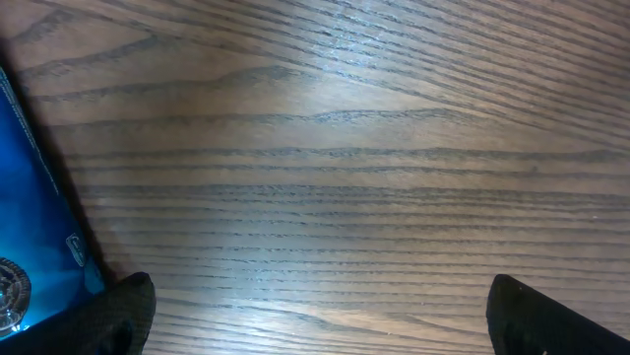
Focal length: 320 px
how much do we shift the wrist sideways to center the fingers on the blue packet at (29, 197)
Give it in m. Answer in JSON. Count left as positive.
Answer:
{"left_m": 0.108}
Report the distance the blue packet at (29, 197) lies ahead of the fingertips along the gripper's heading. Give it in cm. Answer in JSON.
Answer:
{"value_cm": 3.3}
